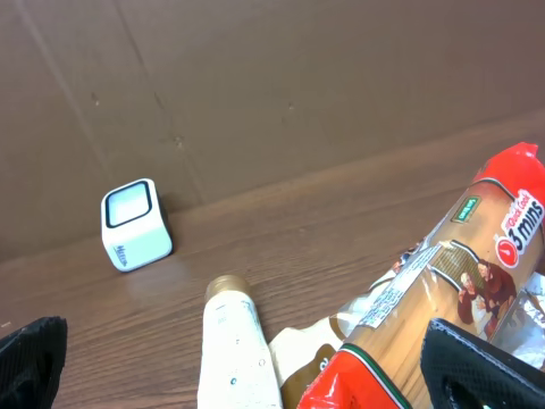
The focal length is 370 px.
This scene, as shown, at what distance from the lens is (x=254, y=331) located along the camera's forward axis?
0.978 ft

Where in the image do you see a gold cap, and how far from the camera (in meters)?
(227, 286), 0.347 meters

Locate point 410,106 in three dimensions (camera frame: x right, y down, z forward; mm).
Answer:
(210, -151, 582)

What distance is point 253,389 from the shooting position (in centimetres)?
25.5

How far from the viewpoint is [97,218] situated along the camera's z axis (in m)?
0.68

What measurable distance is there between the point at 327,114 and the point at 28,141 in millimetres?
511

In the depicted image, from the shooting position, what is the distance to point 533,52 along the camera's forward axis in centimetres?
54.8

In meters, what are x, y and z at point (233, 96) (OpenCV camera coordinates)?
(-0.062, -0.169, 0.571)

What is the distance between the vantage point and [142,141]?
1.989 feet

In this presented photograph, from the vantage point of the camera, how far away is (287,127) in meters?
0.59

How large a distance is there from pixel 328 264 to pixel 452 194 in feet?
0.58

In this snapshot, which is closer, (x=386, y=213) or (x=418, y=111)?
(x=386, y=213)

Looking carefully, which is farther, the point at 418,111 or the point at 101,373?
the point at 418,111

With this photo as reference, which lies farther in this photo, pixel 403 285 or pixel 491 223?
pixel 491 223

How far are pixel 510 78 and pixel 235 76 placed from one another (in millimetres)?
404

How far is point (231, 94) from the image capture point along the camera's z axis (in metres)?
0.57

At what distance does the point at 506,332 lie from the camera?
0.26 m

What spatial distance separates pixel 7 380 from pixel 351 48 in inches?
22.23
